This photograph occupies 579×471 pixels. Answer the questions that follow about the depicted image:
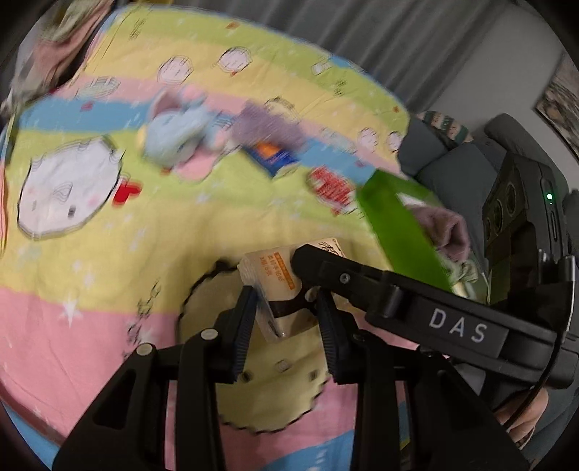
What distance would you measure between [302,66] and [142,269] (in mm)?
580

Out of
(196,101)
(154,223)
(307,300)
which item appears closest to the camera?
(307,300)

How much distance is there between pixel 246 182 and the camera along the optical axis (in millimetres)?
266

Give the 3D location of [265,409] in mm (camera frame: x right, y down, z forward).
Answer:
(-17, 122, 122)

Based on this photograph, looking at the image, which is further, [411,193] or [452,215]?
[411,193]

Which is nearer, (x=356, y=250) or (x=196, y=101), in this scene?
(x=196, y=101)

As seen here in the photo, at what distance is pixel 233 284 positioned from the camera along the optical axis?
0.602ft

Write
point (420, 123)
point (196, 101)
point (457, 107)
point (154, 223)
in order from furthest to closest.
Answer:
point (457, 107)
point (420, 123)
point (196, 101)
point (154, 223)

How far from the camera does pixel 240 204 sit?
240mm

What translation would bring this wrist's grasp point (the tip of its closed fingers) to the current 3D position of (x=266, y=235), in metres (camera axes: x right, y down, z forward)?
(-0.024, -0.037, 0.100)

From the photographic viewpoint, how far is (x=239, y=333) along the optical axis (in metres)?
0.079

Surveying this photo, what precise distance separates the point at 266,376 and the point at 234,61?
1.899ft

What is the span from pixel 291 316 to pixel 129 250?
0.148m

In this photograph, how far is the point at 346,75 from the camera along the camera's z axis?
1.681ft

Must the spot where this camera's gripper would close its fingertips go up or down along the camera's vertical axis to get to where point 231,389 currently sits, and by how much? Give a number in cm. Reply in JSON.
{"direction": "down", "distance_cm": 7.3}

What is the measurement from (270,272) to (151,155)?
0.616ft

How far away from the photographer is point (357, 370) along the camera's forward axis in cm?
6.2

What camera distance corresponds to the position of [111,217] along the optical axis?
160 mm

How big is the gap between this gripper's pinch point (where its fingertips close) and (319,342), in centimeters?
7.5

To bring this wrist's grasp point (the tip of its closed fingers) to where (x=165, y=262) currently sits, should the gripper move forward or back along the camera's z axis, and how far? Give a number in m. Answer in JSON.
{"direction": "forward", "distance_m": 0.034}

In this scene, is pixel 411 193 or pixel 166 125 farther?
pixel 411 193

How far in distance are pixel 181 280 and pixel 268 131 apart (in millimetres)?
213

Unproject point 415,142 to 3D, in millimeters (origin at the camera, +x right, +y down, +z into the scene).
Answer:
(516, -388, 743)

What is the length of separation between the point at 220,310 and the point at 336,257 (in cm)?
10.7

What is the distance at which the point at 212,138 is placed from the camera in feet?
0.754

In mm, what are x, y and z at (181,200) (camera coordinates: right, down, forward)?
(-111, -38, 207)

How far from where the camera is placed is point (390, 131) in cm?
63.1
